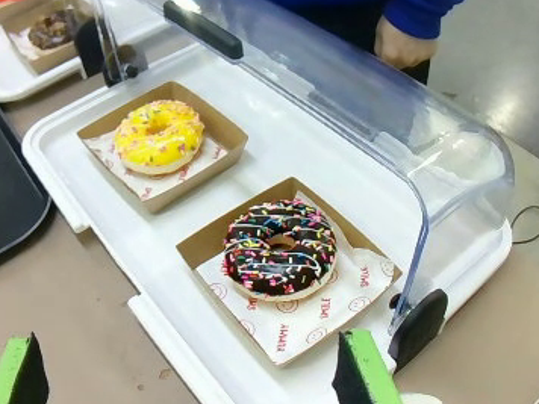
(1) If the sprinkled chocolate donut @ x=279, y=245 stays put and the yellow donut @ x=161, y=135 is nudged so they touch, which way is the yellow donut @ x=161, y=135 nudged, right or left, as the camera sees it?
Solution: right
(2) Seen by the camera, which item is not farther right, the yellow donut @ x=161, y=135 or the sprinkled chocolate donut @ x=279, y=245?
Solution: the yellow donut
